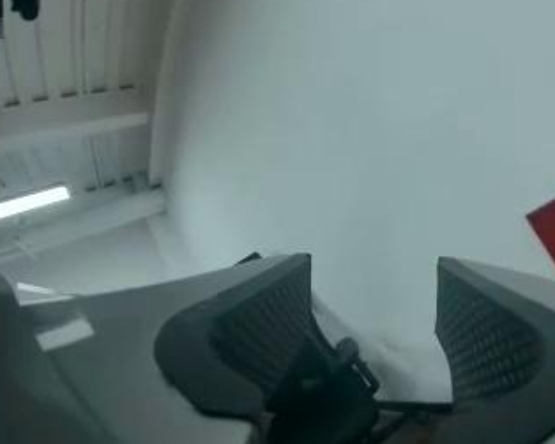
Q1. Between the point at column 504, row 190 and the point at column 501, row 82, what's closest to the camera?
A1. point at column 501, row 82

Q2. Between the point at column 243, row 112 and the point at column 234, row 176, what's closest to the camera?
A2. point at column 243, row 112

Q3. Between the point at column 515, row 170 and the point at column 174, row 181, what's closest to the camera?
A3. point at column 515, row 170

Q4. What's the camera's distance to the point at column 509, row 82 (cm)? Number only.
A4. 30.7

